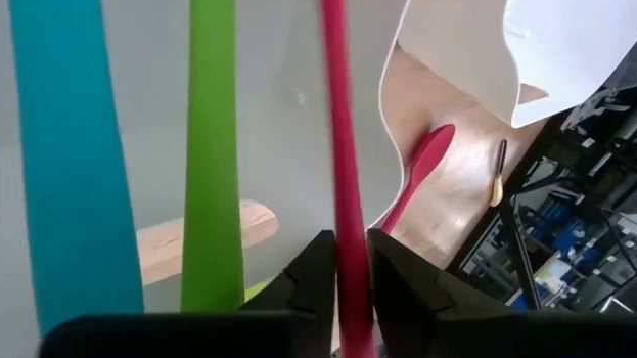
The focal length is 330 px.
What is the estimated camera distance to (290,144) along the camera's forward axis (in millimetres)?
196

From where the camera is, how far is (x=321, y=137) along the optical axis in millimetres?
207

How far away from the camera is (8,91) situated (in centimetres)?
9.9

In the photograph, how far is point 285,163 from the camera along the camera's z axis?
20.3 cm

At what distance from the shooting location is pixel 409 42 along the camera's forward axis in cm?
18.3

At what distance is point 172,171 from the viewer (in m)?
0.151

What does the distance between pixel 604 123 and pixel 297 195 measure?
1.961 ft

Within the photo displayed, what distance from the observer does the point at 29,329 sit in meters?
0.154

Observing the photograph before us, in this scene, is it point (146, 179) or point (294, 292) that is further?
point (146, 179)

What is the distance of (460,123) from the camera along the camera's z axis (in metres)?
0.318

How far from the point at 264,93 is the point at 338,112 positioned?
0.217 feet

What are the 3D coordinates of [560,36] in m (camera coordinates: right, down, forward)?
(0.163, -0.096, 0.222)

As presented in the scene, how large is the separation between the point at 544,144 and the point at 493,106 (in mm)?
477

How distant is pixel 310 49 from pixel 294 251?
167 millimetres

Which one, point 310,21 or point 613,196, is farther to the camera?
point 613,196

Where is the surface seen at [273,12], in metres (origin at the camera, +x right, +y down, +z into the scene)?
(-0.019, -0.069, 0.139)

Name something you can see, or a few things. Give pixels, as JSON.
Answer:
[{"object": "red utensil", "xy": [339, 148]}, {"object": "blue utensil", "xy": [71, 158]}]

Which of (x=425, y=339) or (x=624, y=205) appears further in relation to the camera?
(x=624, y=205)
